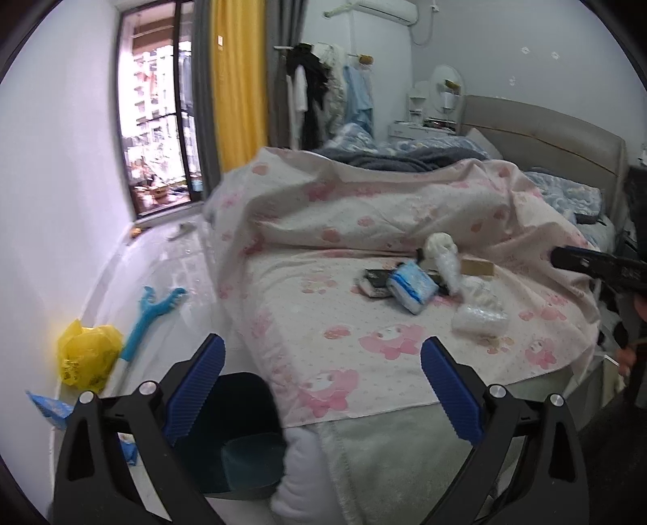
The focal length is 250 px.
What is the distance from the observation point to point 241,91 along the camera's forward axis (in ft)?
4.916

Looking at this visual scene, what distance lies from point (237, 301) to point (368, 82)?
219.3 cm

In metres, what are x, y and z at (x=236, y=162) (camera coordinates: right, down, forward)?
(-0.676, -0.835, 1.775)

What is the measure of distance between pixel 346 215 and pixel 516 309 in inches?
12.62

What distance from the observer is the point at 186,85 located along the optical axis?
1485mm

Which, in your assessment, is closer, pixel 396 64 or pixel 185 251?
pixel 185 251

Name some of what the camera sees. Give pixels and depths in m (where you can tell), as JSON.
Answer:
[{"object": "dark teal trash bin", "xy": [242, 423], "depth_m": 0.493}, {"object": "yellow plastic bag", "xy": [87, 355]}, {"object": "tall balcony door", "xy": [158, 120], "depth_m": 2.021}]

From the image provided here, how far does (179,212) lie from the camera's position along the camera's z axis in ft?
6.247

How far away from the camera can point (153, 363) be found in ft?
2.322

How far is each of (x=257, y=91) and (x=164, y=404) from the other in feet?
6.930

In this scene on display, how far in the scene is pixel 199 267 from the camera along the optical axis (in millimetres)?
1227

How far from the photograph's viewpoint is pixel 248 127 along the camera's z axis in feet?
5.590

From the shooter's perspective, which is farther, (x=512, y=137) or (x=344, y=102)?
(x=344, y=102)

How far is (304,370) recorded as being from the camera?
0.246m

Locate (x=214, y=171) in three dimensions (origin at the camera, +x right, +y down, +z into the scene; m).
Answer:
(-0.840, -0.750, 1.713)

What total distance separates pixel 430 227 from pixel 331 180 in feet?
0.664

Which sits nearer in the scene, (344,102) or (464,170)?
(464,170)

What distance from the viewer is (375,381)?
21.7cm
